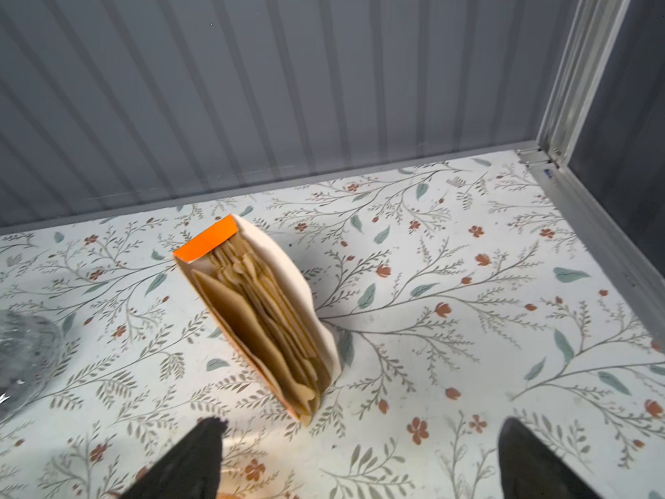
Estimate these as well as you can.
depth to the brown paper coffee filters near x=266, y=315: 9.7 in
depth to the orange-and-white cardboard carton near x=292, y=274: 10.0 in
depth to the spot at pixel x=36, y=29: 15.2 in
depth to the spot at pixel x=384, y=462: 9.2 in
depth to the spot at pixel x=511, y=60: 15.6 in
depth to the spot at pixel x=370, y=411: 10.1 in
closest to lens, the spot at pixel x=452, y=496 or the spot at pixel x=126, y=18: the spot at pixel x=452, y=496
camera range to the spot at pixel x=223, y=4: 14.4 in
